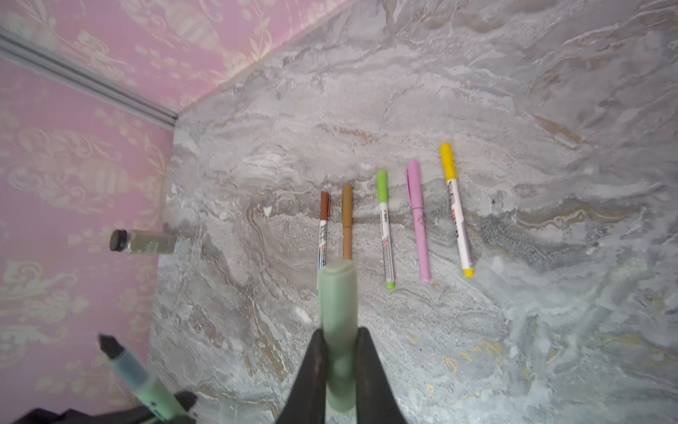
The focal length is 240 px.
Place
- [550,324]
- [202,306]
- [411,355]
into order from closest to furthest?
1. [550,324]
2. [411,355]
3. [202,306]

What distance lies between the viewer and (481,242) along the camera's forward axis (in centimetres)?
25.4

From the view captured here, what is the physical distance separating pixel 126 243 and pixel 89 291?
168mm

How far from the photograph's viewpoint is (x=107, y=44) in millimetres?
506

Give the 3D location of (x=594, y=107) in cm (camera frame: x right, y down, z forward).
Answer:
(24.3, -8.9, 22.7)

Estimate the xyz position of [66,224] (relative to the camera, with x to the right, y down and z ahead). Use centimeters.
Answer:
(-59.9, 3.7, 51.6)

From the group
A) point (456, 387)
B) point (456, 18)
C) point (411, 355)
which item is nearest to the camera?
point (456, 387)

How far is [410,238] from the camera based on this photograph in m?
0.293

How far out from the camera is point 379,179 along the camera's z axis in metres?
0.315

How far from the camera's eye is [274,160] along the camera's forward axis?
1.451 feet

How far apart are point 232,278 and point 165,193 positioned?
1.417 feet

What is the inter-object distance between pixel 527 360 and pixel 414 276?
120mm

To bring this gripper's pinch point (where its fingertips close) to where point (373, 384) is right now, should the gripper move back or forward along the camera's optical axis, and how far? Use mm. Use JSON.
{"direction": "back", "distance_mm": 28}

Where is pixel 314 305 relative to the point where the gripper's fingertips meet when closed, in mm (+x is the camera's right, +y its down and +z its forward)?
(-38, 84, 250)

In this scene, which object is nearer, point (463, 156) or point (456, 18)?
point (463, 156)

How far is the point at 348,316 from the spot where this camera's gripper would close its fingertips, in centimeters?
2.1

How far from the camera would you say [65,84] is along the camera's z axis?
545 mm

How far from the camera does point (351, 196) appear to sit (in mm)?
344

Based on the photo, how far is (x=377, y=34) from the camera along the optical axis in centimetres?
37.5

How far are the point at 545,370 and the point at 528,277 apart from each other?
7.6cm

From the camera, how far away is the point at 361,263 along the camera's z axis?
320 millimetres

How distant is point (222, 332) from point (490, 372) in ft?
1.367

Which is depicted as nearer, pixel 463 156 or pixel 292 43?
pixel 463 156

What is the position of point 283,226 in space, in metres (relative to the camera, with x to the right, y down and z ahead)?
(-0.098, 0.031, 0.403)

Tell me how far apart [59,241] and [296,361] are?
1.888ft

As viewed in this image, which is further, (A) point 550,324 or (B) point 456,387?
(B) point 456,387

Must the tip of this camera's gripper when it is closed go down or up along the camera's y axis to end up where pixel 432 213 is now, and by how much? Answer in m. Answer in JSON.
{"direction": "up", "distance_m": 0.043}
